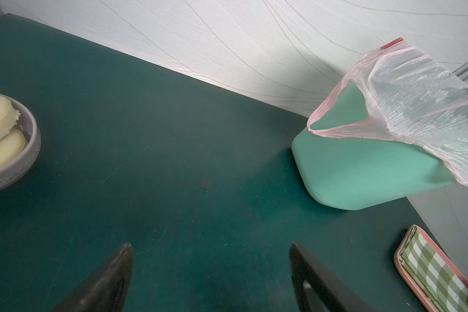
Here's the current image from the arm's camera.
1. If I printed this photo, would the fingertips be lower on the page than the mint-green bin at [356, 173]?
Yes.
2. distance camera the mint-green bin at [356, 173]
31.2 centimeters.
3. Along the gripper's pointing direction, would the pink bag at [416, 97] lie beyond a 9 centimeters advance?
Yes.
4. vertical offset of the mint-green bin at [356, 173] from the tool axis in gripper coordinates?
8.1 centimeters down.
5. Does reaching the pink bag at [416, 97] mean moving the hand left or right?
Right.
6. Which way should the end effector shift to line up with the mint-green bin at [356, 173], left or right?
Right.
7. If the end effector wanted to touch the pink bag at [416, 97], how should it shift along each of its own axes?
27.6 centimeters right; 4.4 centimeters up; 18.2 centimeters forward.
